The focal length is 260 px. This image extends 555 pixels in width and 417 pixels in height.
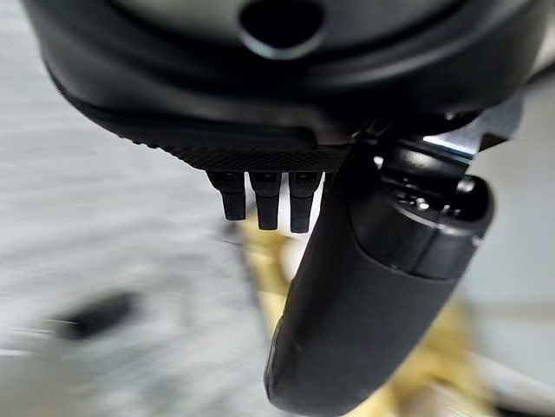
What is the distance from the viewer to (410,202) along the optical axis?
0.052 metres

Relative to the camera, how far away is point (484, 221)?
0.051 metres

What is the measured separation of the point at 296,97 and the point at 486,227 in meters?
0.044

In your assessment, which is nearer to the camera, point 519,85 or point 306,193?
point 519,85

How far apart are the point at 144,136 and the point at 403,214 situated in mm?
61

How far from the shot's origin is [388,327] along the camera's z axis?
0.210ft

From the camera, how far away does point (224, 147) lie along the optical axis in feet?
0.217

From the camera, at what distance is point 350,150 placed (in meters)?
0.061

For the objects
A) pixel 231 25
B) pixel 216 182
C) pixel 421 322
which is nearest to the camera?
pixel 231 25

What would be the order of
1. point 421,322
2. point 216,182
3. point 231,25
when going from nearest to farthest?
point 231,25 → point 421,322 → point 216,182

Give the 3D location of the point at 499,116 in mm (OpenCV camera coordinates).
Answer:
(40, -19, 50)

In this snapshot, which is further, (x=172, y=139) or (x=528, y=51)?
(x=172, y=139)

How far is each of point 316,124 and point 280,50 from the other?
0.016m

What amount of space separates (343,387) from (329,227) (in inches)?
2.04

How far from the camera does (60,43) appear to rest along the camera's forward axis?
0.146 ft

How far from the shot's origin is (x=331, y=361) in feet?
0.246

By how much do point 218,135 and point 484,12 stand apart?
0.050 metres

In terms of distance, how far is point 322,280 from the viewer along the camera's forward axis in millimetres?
66

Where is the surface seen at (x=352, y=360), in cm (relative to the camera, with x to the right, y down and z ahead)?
(1.7, 3.9, 7.3)

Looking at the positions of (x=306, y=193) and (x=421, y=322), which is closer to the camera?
(x=421, y=322)

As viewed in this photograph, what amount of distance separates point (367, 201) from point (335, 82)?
2.4 centimetres

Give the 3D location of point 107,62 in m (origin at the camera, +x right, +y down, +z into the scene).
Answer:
(-0.032, -0.027, 0.046)

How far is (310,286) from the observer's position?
7.1 cm
